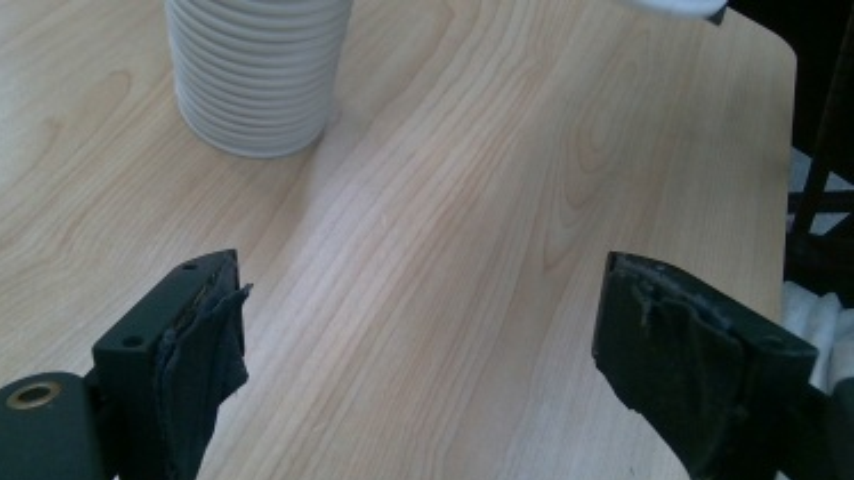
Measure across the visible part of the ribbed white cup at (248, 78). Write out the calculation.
Real size ≈ 6.7 cm
Endpoints: (176, 78), (334, 78)
Size in the image = 334 - 176 = 158 px
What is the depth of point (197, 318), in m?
0.077
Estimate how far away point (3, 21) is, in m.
0.233
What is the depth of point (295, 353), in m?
0.193
